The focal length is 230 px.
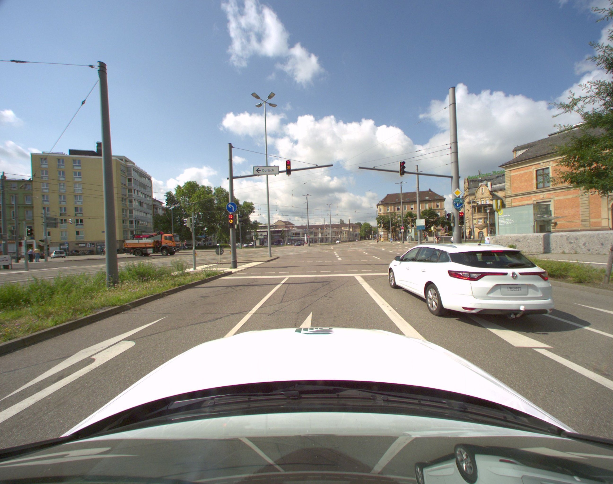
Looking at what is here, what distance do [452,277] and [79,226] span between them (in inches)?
2925

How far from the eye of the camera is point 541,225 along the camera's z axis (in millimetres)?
23610

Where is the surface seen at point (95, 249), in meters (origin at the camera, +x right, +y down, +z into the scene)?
(-50.30, 2.11, 53.69)

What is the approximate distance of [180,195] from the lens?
6334 centimetres

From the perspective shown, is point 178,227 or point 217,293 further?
point 178,227

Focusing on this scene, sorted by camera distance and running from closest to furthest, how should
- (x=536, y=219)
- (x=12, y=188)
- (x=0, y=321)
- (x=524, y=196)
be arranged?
(x=0, y=321), (x=536, y=219), (x=524, y=196), (x=12, y=188)

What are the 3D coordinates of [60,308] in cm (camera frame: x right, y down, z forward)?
(-528, 141, 484)

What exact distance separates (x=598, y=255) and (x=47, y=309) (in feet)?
75.6

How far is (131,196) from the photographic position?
59345mm

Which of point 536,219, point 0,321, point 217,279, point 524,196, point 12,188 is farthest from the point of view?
point 12,188

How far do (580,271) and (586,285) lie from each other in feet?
4.52

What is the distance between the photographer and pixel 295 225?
63.3 m

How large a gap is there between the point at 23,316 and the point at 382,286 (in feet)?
28.5

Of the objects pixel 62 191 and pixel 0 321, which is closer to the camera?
pixel 0 321

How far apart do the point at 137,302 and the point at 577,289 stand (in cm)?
1208

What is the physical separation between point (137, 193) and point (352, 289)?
74729 mm

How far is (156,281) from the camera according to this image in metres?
8.60

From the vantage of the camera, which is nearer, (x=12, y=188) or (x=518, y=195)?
(x=518, y=195)

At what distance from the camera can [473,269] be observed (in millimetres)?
3976

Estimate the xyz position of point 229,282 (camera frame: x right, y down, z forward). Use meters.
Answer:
(-3.09, 1.59, 8.75)

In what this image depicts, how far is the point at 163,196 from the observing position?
215 feet

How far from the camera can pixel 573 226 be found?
26.6m

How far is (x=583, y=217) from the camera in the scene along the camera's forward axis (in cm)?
2527
